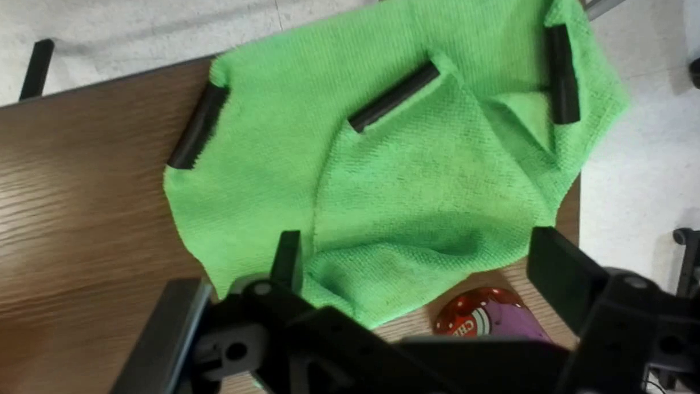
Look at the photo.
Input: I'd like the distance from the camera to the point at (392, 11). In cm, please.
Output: 21.3 cm.
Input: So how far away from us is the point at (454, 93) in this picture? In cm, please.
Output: 22.6 cm.
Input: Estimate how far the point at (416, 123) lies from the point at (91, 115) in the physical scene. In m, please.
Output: 0.173 m.
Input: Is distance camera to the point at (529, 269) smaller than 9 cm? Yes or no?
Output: No.
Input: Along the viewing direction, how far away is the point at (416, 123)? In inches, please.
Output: 9.1 in.
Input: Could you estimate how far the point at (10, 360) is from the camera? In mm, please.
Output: 280 mm.
